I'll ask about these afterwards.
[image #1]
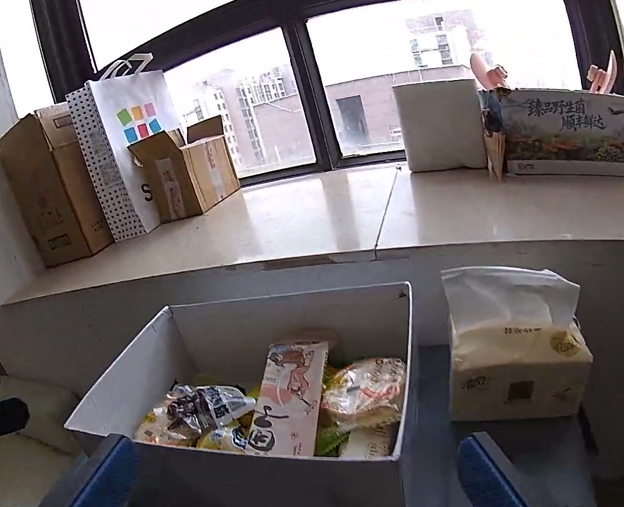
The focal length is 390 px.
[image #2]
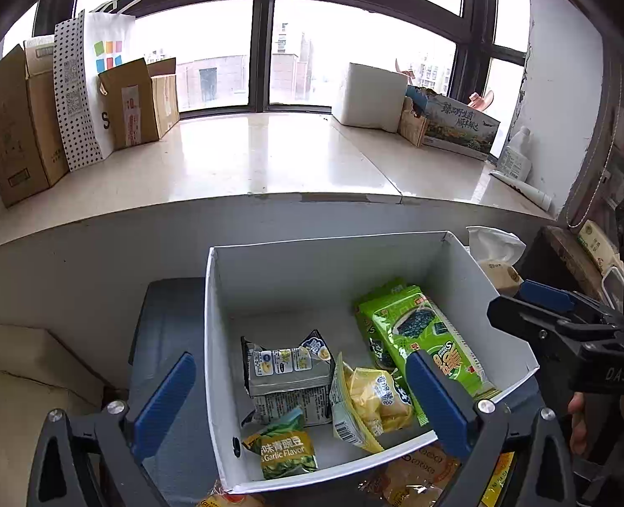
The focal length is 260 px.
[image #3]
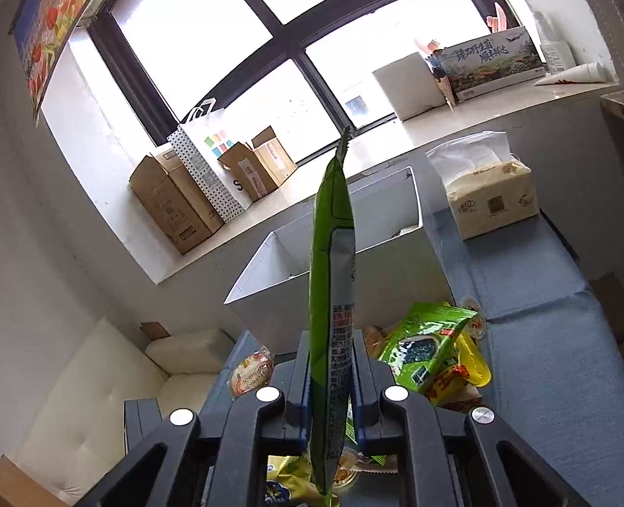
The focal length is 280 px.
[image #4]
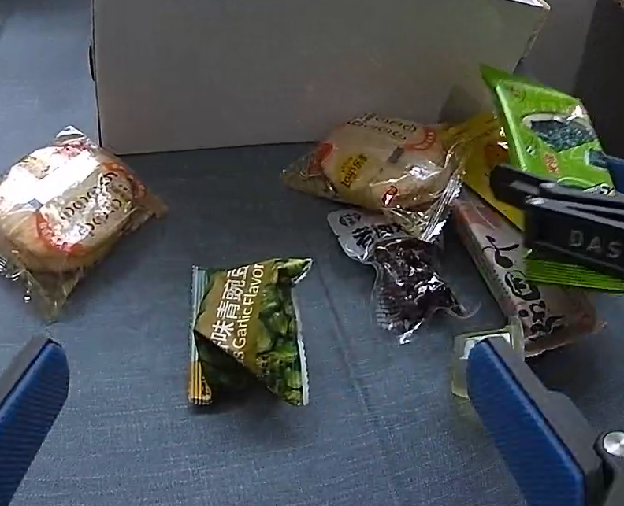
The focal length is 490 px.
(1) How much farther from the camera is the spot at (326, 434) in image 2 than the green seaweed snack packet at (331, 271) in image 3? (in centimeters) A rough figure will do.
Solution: 13 cm
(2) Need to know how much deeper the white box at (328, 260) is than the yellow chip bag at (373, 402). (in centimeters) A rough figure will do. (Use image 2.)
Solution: about 9 cm
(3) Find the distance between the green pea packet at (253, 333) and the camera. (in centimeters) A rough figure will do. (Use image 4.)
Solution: about 19 cm
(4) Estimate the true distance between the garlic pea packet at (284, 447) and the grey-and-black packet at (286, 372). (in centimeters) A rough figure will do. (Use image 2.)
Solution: about 7 cm
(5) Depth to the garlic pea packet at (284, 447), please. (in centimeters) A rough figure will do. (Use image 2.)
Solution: about 17 cm
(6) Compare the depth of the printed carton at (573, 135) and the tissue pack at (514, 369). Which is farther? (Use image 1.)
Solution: the printed carton
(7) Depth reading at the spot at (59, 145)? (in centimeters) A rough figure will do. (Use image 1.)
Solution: about 73 cm
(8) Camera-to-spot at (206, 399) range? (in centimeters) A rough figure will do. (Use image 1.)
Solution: about 32 cm
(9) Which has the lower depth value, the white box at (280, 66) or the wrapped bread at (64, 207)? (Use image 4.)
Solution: the wrapped bread
